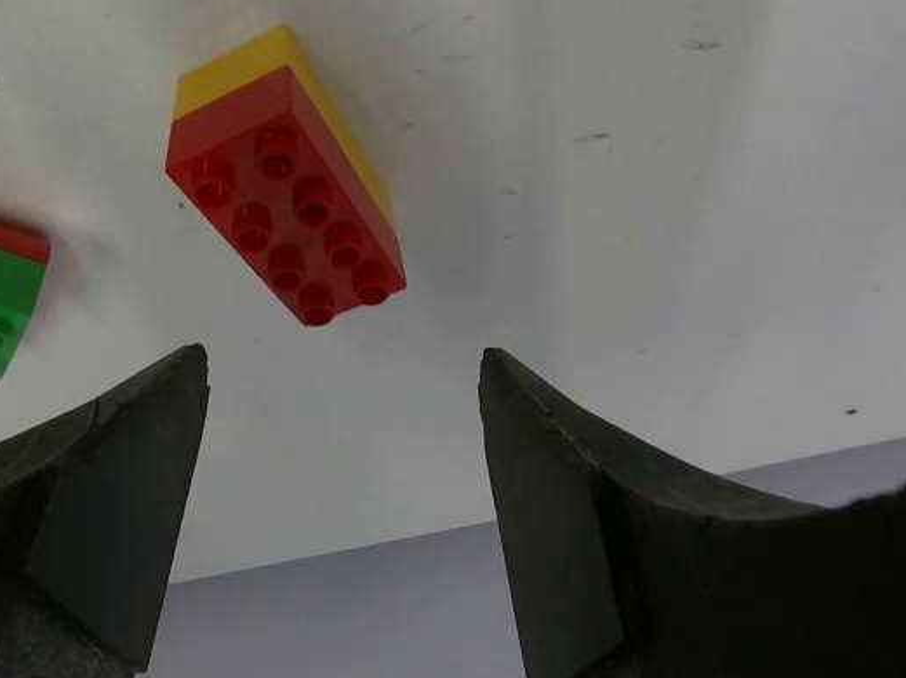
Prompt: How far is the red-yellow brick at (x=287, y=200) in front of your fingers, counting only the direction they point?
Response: ~31 millimeters.

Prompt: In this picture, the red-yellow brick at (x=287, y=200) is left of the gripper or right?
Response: Left.

